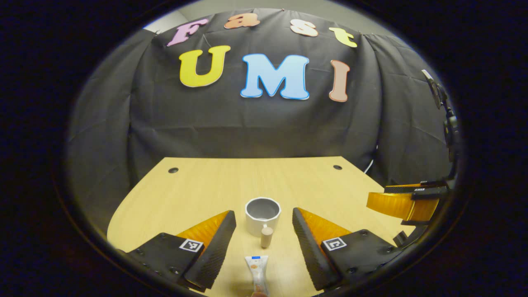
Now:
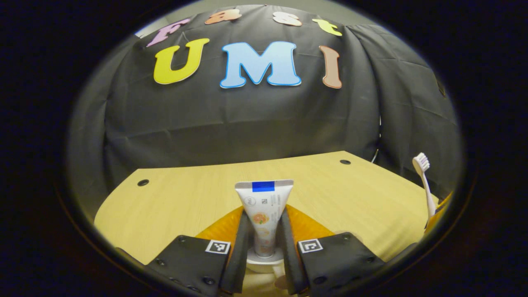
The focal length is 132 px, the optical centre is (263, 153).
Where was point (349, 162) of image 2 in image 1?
[340, 168]
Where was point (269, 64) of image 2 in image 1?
[283, 78]
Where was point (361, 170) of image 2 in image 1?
[349, 176]
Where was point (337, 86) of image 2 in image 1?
[342, 100]
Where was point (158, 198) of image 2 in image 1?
[187, 183]
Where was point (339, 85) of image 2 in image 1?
[344, 98]
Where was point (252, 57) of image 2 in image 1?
[269, 70]
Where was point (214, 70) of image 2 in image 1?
[235, 79]
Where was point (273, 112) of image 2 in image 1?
[283, 120]
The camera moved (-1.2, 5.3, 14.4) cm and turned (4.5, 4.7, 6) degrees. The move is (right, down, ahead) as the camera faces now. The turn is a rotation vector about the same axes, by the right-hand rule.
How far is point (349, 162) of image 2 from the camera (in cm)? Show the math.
Match in image 1: (340, 168)
Lens distortion: too large to triangulate
Depth by eye ≈ 53.3 cm
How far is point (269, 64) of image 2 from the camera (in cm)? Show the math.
Match in image 1: (283, 78)
Lens distortion: too large to triangulate
Depth by eye ≈ 45.6 cm
